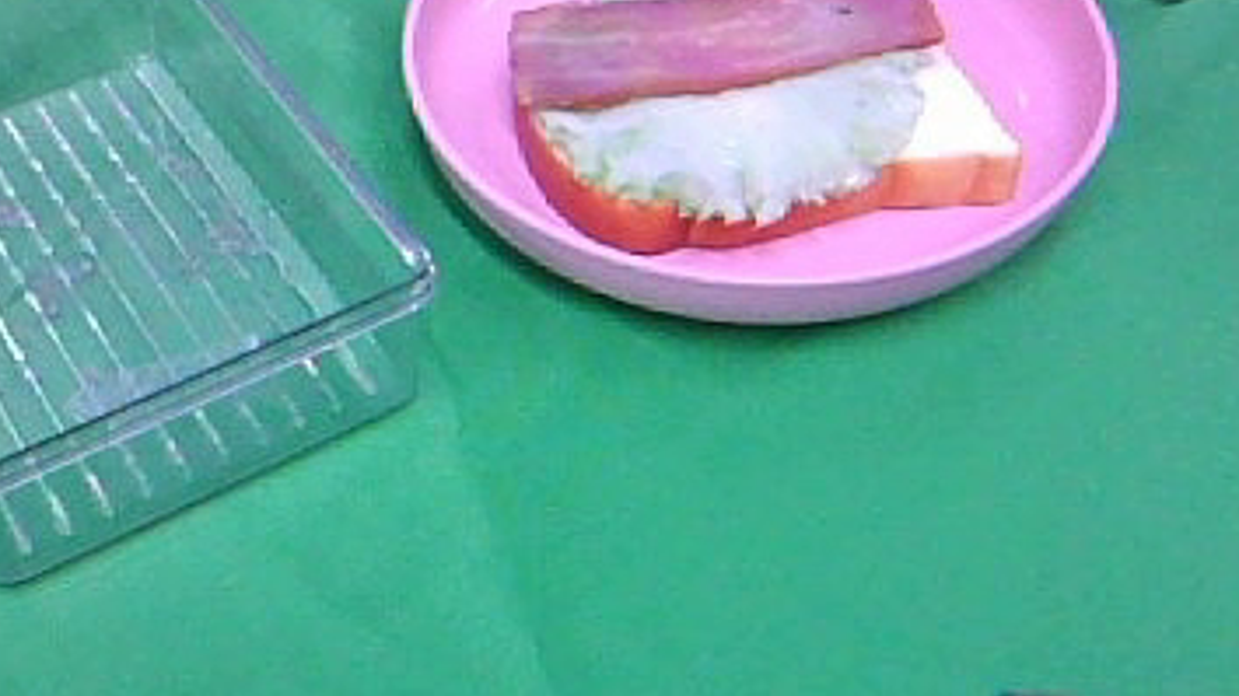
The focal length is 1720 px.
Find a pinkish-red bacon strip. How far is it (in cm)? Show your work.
Location: (705, 40)
Edges: (511, 63), (932, 13)
Size in pixels = √((932 − 511)² + (63 − 13)²) = 424 px
True size ≈ 12.6 cm
Distance from the camera = focal length × true size / size in pixels = 1720 × 12.6 / 424 = 51.1 cm
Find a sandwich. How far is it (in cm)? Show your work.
Location: (757, 99)
Edges: (515, 114), (969, 76)
Size in pixels = √((969 − 515)² + (114 − 76)²) = 456 px
True size ≈ 13.5 cm
Distance from the camera = focal length × true size / size in pixels = 1720 × 13.5 / 456 = 50.9 cm
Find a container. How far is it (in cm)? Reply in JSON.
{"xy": [113, 274], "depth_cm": 50.0}
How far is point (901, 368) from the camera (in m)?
0.472
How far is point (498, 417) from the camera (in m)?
0.463
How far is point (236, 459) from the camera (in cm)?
44.1
